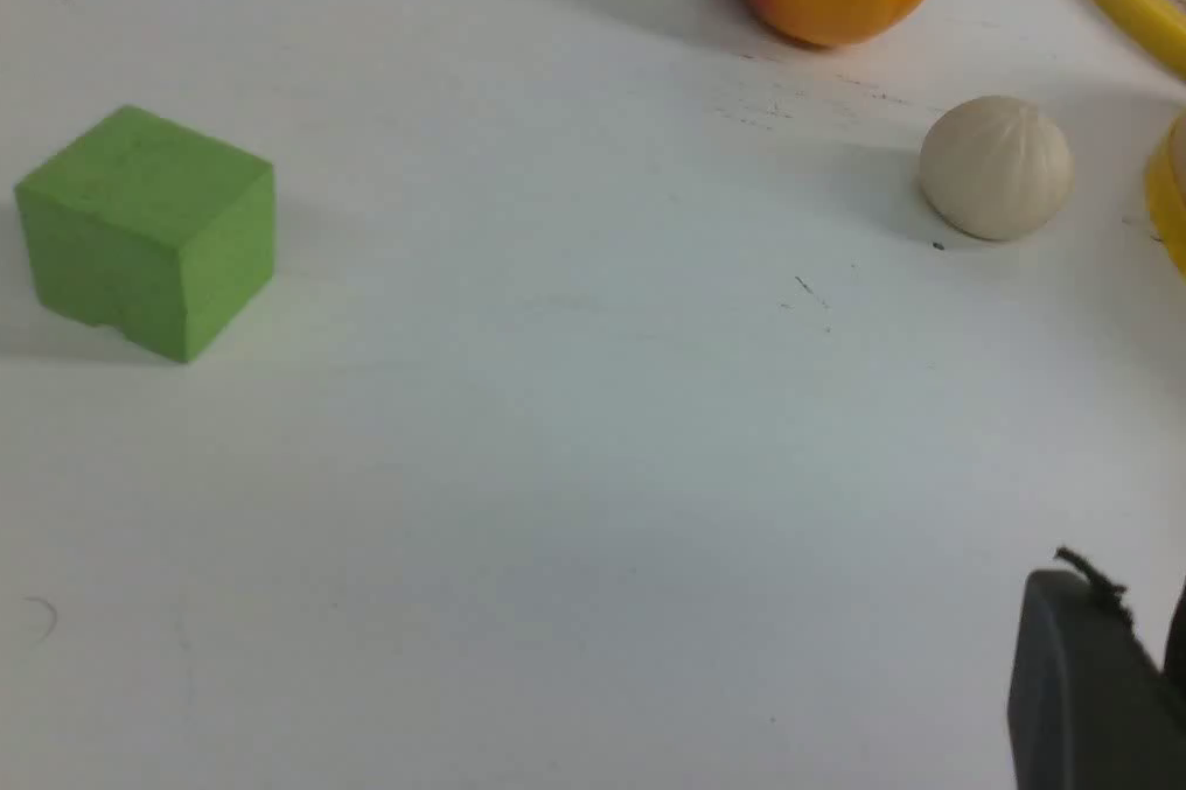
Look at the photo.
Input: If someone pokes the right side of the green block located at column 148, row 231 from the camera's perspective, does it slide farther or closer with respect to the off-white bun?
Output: Farther.
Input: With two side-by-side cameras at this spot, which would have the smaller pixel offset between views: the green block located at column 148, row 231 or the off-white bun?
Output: The off-white bun.
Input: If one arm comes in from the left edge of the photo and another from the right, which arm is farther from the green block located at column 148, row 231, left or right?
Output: Right.
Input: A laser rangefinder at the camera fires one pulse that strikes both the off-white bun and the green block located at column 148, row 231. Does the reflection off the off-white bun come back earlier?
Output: No.
